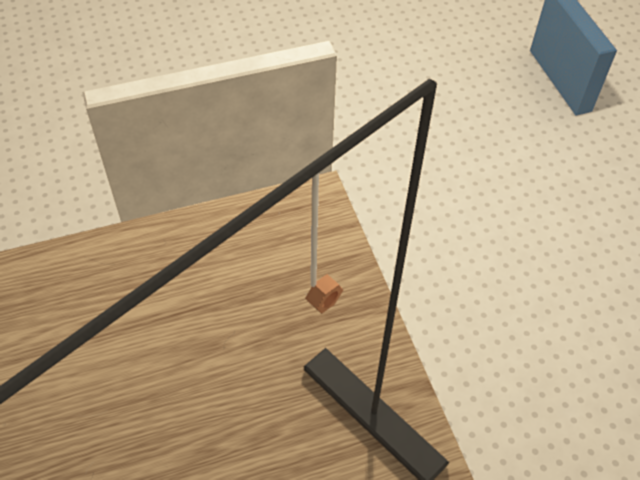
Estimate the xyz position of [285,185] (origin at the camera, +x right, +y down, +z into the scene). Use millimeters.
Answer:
(-16, -25, 365)

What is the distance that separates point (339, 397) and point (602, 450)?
106.7 centimetres

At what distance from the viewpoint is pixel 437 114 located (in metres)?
2.165

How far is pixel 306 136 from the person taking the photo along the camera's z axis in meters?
1.533

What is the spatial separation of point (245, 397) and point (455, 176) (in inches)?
54.17

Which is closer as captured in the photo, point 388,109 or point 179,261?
point 179,261

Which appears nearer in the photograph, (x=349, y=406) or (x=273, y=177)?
(x=349, y=406)

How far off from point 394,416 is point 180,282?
0.867 ft

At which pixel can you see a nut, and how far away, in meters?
(324, 294), 0.455 meters

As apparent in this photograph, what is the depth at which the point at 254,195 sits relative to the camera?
0.908 m

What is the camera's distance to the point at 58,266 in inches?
33.38

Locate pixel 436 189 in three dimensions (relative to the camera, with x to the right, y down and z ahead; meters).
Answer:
(0.293, -0.127, 2.012)

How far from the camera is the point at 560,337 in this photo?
177.1 centimetres

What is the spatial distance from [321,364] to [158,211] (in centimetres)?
87.6

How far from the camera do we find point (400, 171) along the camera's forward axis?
2.045 metres

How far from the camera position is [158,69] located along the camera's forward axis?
2.249 m

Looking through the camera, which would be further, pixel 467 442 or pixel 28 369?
pixel 467 442

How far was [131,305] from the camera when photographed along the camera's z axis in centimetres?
32.9
